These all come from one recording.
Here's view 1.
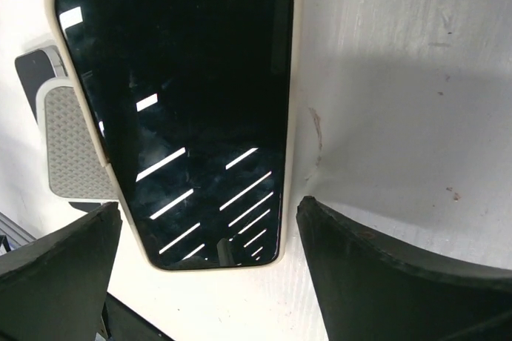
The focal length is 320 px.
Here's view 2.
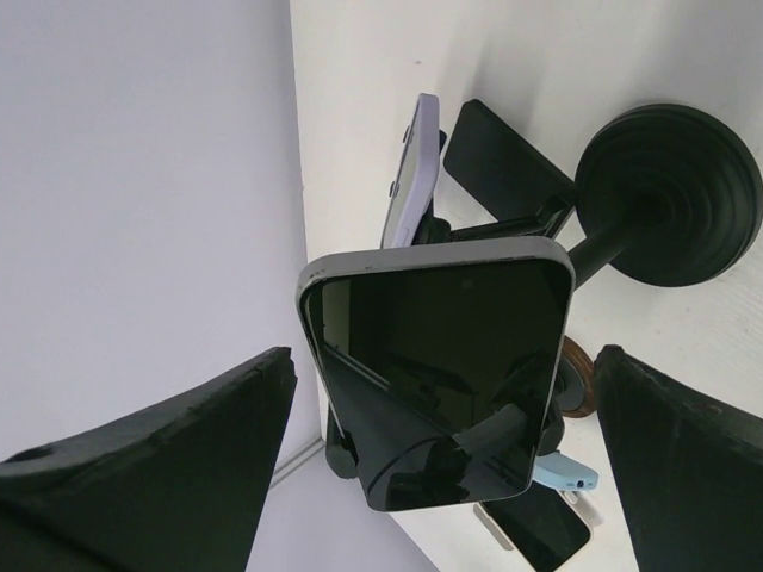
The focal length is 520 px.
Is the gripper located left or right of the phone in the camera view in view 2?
Left
